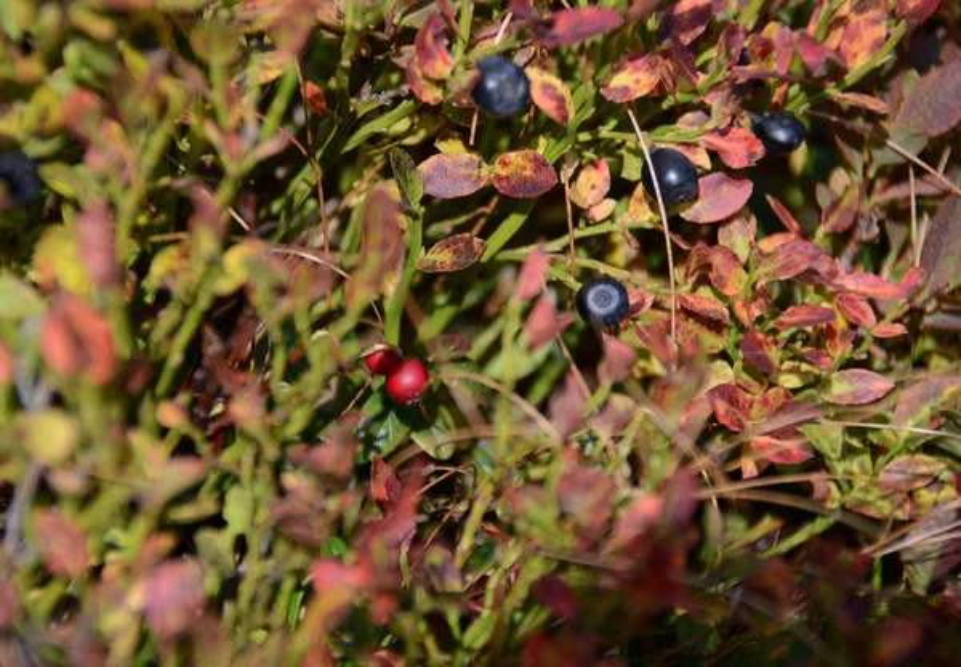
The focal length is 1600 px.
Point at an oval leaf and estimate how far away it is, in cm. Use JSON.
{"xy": [575, 26], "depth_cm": 20.6}
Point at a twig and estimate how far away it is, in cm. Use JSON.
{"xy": [667, 228], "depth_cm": 23.1}
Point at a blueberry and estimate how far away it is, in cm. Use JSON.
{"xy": [502, 87], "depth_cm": 21.3}
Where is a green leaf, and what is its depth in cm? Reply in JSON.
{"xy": [407, 178], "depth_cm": 22.1}
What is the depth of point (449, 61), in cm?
21.5
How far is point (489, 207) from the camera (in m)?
0.25
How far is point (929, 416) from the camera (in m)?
0.25
